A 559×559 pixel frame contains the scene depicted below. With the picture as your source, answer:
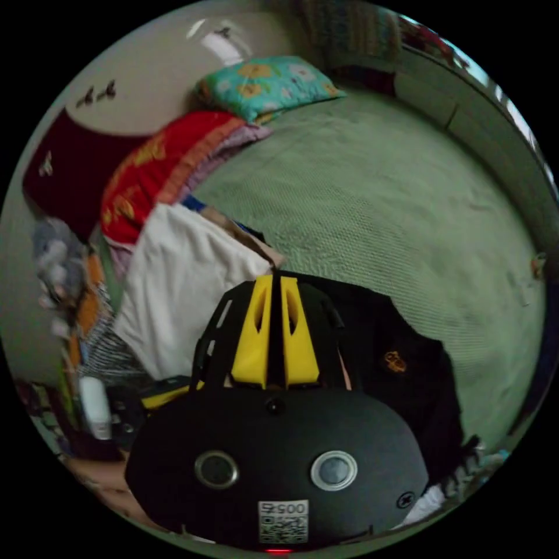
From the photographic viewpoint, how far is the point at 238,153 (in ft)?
1.37

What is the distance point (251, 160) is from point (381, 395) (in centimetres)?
65.1

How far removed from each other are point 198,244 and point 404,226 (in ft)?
1.34

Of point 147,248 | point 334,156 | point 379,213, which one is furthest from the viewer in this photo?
point 334,156

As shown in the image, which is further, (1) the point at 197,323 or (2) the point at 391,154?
(2) the point at 391,154

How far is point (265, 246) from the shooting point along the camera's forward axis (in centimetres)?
24.9

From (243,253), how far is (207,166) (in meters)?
0.39

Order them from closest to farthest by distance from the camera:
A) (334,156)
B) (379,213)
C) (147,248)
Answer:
1. (147,248)
2. (379,213)
3. (334,156)

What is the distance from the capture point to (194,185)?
0.41m

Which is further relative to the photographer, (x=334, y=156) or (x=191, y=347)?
(x=334, y=156)

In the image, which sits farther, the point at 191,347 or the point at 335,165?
the point at 335,165

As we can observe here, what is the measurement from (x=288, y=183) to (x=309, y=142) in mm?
202

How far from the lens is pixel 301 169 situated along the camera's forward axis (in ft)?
1.18

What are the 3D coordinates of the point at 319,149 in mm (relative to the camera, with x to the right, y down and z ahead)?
(107, -383, 371)

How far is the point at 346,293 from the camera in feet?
0.85

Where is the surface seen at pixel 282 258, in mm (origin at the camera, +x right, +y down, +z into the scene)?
(1, -39, 256)

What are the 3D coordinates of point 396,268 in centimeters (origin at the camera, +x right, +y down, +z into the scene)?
(21.9, -2.9, 26.8)

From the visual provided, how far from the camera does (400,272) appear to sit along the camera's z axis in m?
0.27

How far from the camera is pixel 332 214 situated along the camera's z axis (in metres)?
0.31

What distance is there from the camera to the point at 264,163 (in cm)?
38.7

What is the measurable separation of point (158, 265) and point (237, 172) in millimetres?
337

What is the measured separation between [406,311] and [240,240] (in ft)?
1.05

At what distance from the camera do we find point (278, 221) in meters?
0.33
